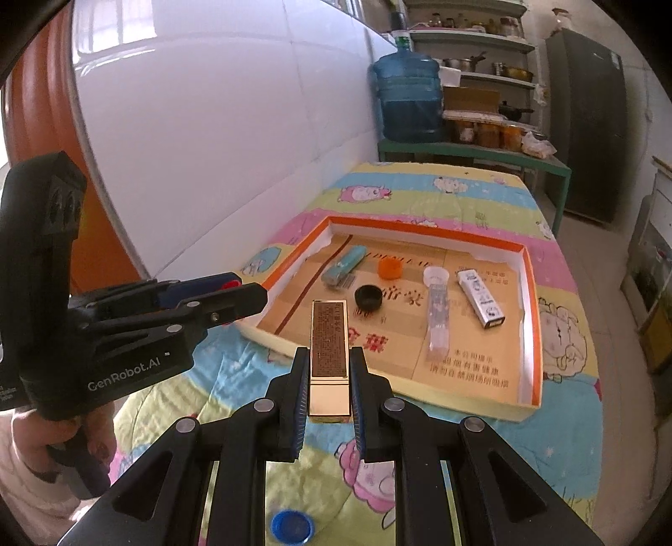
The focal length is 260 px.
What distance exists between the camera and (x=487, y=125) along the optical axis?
2.408 ft

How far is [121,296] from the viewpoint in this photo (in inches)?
4.86

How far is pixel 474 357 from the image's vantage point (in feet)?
0.70

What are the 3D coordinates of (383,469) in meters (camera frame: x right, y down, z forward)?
(0.039, 0.137, 0.158)

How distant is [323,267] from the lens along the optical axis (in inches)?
13.49

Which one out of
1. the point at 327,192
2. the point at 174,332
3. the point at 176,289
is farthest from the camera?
the point at 327,192

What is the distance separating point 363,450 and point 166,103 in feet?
1.27

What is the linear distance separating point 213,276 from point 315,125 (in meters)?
0.51

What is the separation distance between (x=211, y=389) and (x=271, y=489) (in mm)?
122

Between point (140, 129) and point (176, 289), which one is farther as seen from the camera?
point (140, 129)

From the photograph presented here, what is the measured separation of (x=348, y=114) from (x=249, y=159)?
46.1cm

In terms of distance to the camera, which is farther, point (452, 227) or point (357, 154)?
point (357, 154)

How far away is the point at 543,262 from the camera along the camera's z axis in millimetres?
288

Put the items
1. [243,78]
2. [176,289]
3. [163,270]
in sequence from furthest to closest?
[243,78] → [163,270] → [176,289]

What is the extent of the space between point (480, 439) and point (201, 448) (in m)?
0.09

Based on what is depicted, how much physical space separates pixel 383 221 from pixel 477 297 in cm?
17.7

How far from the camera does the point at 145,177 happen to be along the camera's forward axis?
229 millimetres

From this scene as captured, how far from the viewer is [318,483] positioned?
0.16 m

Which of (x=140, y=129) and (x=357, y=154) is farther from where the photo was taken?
(x=357, y=154)

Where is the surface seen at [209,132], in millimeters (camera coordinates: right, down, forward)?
(-174, -223, 293)

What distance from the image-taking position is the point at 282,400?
3.31 inches

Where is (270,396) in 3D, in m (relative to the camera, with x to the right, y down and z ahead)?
(-0.022, 0.040, 0.087)

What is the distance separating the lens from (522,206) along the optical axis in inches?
16.46
